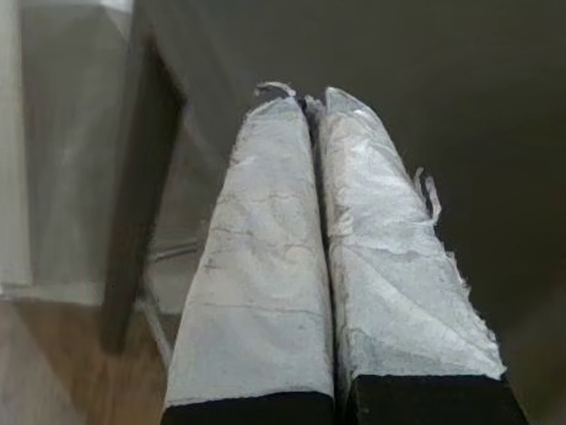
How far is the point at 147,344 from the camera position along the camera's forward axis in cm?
99.9

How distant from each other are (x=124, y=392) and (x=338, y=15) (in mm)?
599

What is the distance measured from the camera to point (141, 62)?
23.32 inches

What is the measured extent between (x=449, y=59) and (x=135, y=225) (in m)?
0.373

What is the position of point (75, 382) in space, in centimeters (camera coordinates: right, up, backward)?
(-24.8, -20.1, -94.6)

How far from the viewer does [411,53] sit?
0.501 metres

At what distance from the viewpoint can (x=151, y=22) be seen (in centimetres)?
54.3

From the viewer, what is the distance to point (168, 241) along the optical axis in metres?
1.092

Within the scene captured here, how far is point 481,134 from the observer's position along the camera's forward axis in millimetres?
463

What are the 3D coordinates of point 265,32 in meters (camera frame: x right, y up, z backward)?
(-0.012, 0.111, -0.490)

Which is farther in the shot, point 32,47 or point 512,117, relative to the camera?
point 32,47

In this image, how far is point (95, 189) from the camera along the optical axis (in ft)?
3.718

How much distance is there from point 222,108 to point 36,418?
23.01 inches

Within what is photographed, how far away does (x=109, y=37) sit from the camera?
1341 millimetres

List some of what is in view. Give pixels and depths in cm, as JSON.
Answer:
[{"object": "grey seat", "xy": [431, 32], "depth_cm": 51.8}]

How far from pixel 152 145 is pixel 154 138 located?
11 mm
